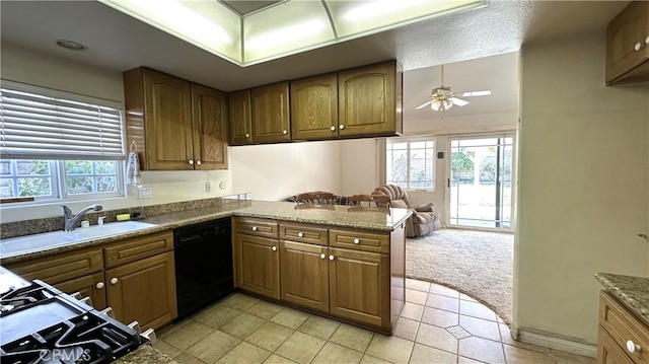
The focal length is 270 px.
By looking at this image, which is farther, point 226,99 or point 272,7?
point 226,99

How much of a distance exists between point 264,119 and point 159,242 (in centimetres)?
152

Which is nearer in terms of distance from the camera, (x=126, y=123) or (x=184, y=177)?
(x=126, y=123)

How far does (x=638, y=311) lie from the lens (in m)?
0.89

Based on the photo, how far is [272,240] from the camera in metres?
2.52

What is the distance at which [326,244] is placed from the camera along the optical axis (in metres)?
2.24

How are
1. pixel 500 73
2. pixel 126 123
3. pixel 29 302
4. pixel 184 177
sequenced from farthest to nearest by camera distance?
pixel 500 73, pixel 184 177, pixel 126 123, pixel 29 302

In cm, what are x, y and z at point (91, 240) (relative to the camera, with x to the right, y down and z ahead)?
(-148, 37, 173)

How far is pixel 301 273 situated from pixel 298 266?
66mm

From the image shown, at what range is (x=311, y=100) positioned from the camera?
2600 mm

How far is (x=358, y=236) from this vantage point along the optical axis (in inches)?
83.0

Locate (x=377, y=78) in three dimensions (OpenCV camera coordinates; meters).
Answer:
(0.44, -0.86, 2.27)

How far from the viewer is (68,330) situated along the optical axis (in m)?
0.73

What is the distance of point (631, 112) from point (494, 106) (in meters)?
3.66

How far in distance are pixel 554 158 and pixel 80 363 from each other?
2.58m

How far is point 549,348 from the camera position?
6.36 ft

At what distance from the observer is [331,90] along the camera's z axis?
2.49m

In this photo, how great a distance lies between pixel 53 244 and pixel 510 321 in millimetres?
3330

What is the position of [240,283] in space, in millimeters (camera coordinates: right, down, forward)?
(-848, 1027, 2762)

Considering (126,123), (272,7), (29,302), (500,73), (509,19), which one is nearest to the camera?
(29,302)

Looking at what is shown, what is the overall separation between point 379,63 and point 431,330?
220cm

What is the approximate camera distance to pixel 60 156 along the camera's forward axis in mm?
2059
